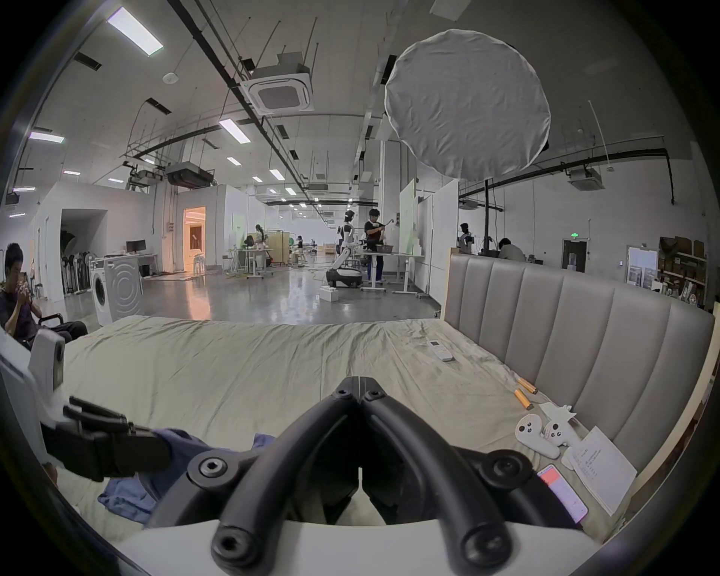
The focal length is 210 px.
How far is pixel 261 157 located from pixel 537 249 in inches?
401.46

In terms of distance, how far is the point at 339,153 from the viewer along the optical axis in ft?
21.75

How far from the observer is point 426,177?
6222 mm

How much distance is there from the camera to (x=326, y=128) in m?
5.51

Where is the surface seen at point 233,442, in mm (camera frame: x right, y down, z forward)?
(-255, 312, 305)

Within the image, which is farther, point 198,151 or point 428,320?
point 198,151

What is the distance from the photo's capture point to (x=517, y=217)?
6.31 meters

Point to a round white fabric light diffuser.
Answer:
[466, 104]

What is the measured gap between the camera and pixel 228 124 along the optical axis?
2.88 m

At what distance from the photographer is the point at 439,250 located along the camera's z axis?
3.00 metres

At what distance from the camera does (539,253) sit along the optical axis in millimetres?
5632

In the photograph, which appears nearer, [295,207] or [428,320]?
[428,320]

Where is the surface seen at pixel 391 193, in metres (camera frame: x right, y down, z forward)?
(0.893, -2.691, 5.647)

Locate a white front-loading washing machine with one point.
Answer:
(116, 289)

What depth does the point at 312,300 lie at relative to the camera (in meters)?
3.29

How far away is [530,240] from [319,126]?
806.6 cm

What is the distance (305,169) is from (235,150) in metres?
2.77

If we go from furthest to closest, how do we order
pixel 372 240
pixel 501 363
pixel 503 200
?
pixel 503 200, pixel 372 240, pixel 501 363

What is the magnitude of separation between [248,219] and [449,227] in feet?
22.09
